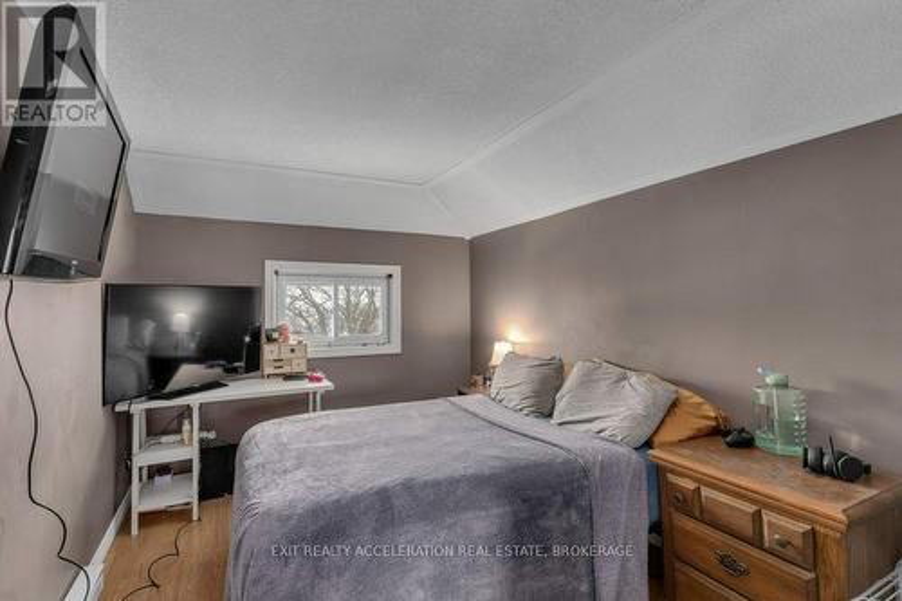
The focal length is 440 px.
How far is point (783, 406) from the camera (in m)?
1.949
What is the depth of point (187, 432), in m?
2.932
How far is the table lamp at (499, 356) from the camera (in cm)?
388.8
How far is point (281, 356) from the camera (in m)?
3.562
